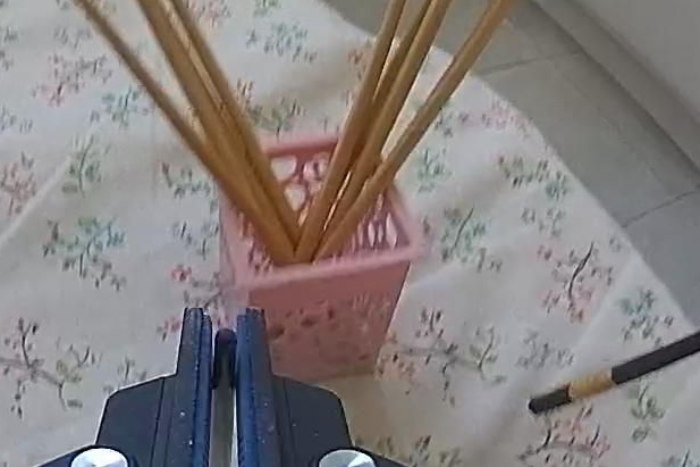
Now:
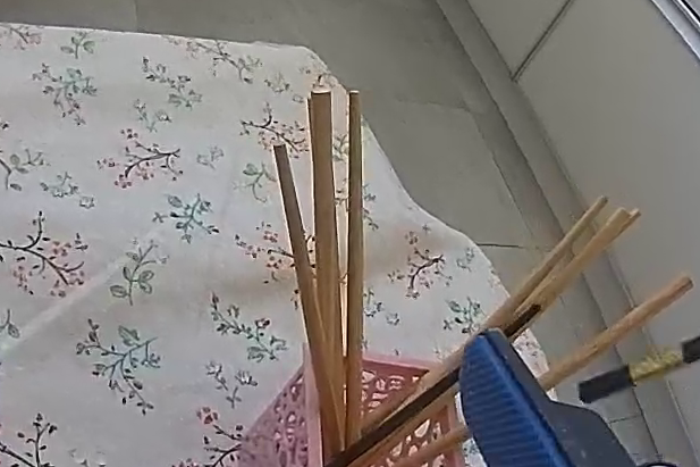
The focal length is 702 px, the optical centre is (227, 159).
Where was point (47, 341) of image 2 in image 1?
[14, 252]
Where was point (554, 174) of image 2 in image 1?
out of view
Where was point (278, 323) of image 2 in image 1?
hidden
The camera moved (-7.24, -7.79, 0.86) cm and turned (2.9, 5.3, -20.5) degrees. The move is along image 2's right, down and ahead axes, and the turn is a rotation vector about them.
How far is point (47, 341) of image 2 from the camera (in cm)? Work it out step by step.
Same point in image 1: (14, 252)
Lens distortion: too large to triangulate
Depth: about 36.2 cm
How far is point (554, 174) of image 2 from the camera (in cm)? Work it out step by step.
Same point in image 1: out of view, so can't triangulate
Depth: about 105.7 cm
